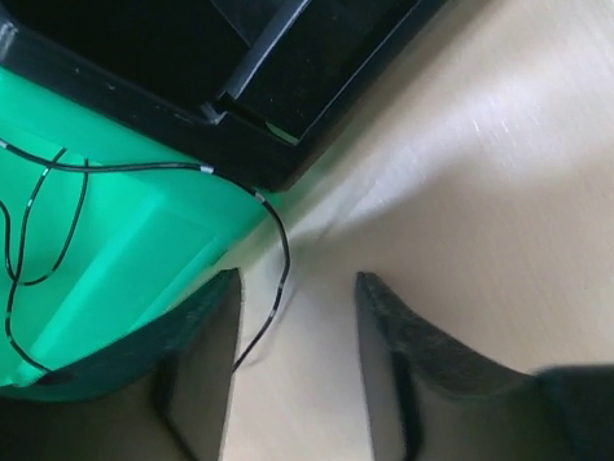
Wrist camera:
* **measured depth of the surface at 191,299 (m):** 0.12
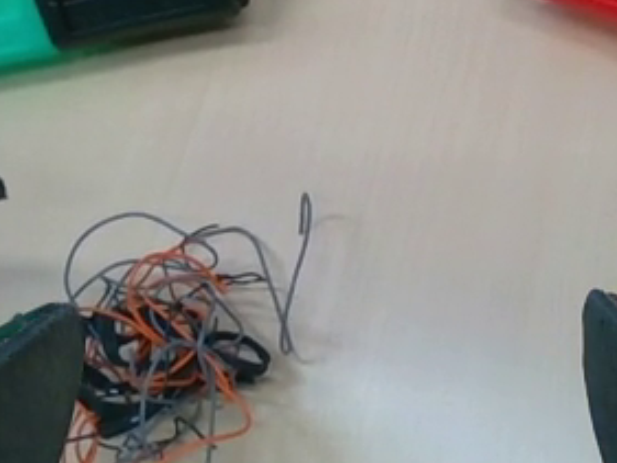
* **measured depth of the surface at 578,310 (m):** 0.35
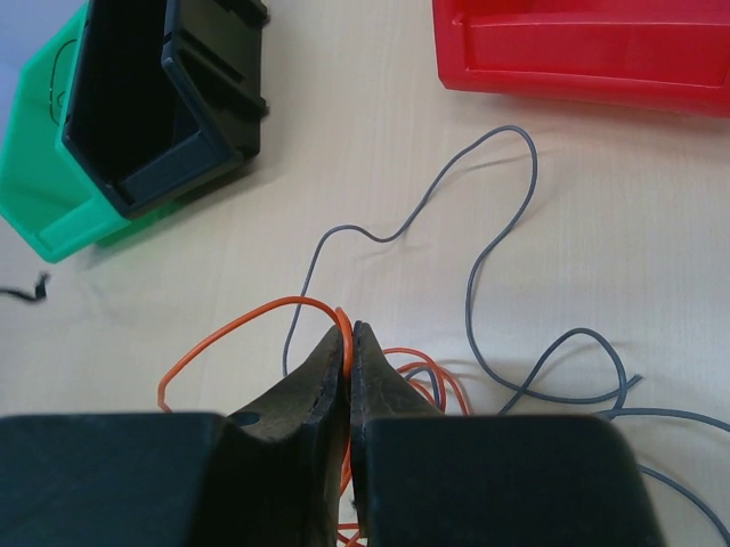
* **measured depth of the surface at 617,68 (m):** 0.15
